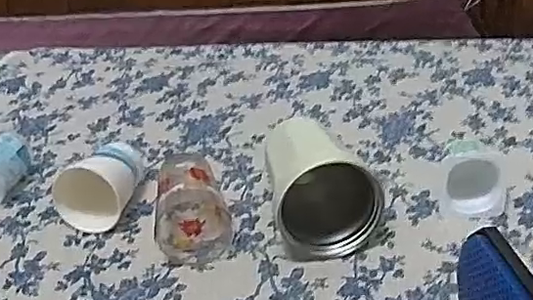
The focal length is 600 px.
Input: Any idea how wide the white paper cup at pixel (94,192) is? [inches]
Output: Approximately 2.5 in.
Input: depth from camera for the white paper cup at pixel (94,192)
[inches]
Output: Approximately 21.3 in.
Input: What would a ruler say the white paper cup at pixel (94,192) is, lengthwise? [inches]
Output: Approximately 3.7 in.
